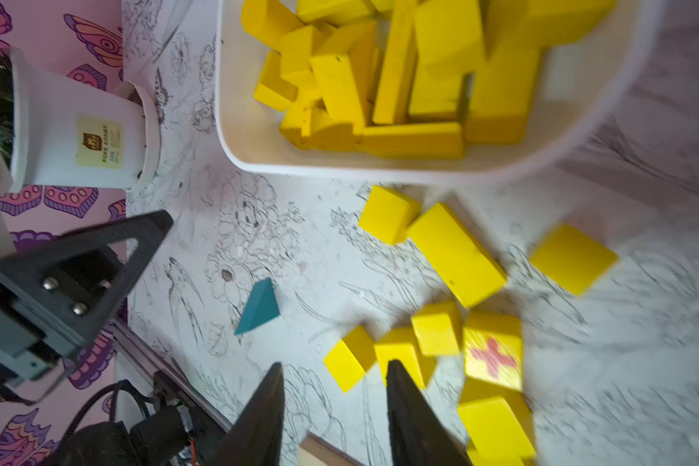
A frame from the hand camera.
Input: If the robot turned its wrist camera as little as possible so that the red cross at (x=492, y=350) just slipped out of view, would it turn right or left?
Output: Left
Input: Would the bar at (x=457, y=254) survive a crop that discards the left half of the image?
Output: Yes
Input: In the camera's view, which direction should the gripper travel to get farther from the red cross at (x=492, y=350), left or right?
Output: Left
